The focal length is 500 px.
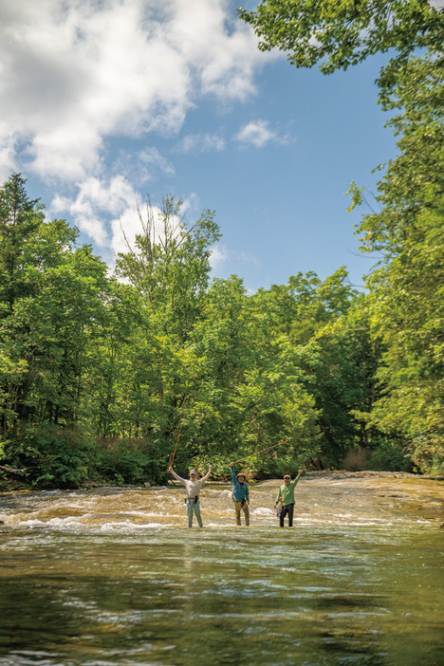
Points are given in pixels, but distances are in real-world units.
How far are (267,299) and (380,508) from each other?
35.4 meters

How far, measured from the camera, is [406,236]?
20.8 m

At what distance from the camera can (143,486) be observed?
1135 inches

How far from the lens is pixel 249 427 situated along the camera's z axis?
38812mm

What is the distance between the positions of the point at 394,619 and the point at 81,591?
3098mm

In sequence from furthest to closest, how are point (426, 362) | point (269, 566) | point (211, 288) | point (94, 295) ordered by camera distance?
point (211, 288)
point (94, 295)
point (426, 362)
point (269, 566)

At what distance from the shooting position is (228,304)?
41.9 metres

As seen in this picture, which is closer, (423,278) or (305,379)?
(423,278)

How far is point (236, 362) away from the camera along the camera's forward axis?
130 feet

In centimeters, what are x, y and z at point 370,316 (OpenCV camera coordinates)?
(685, -77, 2328)

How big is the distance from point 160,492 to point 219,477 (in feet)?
42.1

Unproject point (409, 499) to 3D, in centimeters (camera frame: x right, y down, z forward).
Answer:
(859, 763, 2312)

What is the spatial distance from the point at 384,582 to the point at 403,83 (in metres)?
12.7

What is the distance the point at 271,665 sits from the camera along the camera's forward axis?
2.99m

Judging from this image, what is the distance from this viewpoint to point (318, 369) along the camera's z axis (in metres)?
53.0

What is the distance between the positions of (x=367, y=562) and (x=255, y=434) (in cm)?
3067

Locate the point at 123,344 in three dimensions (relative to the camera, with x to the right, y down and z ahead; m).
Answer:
(-6.57, 0.79, 33.78)

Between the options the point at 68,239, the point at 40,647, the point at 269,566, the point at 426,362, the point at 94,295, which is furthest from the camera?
the point at 68,239

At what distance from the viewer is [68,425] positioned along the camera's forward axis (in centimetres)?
2747

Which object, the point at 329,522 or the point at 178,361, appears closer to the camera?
the point at 329,522

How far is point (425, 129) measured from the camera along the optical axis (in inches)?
701

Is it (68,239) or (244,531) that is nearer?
(244,531)

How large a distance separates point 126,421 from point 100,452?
4.77 m
